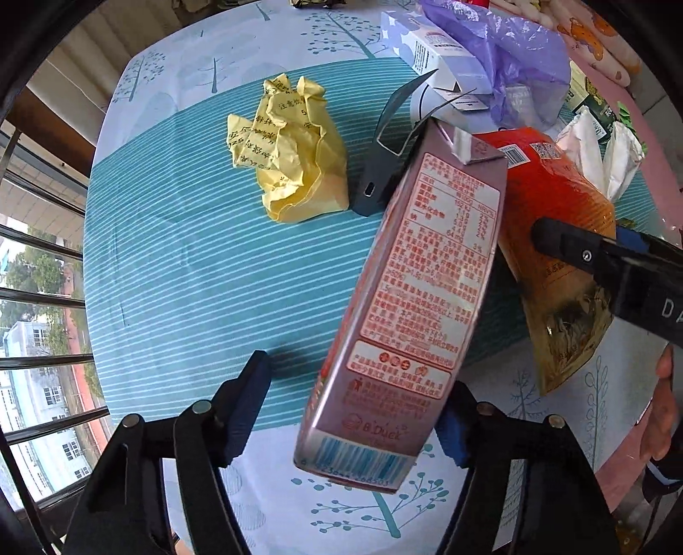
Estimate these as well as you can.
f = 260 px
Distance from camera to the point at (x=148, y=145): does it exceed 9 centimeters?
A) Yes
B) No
A) Yes
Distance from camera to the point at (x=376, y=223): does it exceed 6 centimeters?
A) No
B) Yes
B) Yes
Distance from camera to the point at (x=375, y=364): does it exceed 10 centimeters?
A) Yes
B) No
B) No
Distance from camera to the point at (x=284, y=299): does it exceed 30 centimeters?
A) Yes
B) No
B) No
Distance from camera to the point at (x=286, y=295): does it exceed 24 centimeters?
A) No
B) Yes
A) No
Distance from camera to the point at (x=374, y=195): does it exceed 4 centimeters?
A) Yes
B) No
A) Yes
